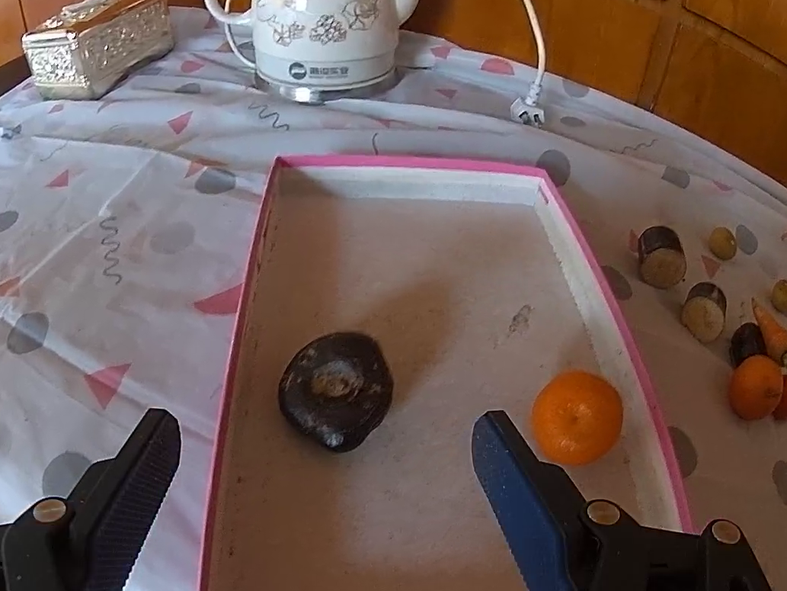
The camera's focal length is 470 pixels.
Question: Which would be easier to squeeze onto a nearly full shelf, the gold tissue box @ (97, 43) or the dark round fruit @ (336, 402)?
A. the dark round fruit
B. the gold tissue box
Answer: A

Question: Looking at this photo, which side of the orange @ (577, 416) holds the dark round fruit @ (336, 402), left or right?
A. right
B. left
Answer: B

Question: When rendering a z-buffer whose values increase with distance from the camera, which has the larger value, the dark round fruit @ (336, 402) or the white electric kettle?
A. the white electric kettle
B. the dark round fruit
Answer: A

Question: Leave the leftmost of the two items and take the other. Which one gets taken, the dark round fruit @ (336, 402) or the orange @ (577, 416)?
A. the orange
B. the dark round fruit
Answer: A

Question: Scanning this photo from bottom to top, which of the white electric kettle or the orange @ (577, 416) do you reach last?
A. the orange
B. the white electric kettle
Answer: B

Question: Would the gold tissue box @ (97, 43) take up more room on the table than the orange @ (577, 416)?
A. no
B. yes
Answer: B

